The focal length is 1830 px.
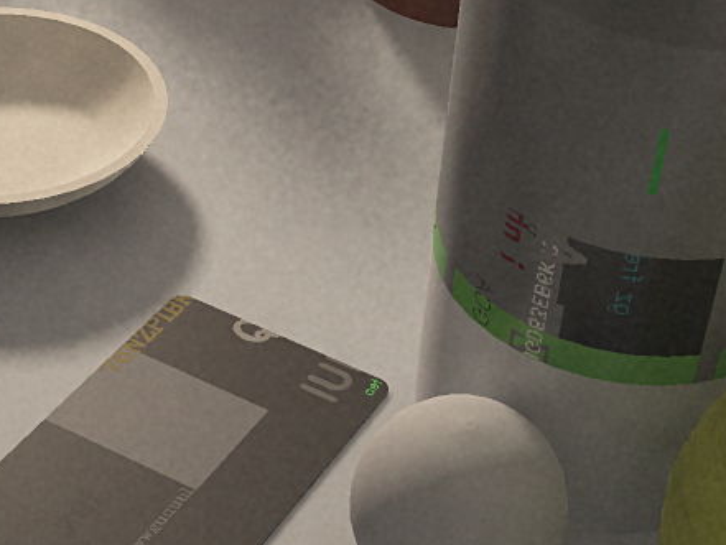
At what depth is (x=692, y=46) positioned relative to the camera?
28.6 centimetres

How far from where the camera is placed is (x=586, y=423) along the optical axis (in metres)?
0.341

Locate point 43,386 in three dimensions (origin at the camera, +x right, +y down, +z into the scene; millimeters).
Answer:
(-65, 23, 380)

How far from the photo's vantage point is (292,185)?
43.8cm

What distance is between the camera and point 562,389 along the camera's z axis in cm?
33.8

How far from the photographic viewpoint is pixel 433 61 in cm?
48.5

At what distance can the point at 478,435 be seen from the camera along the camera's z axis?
320 mm

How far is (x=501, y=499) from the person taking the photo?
1.036 ft

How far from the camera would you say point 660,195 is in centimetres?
30.5

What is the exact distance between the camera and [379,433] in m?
0.331
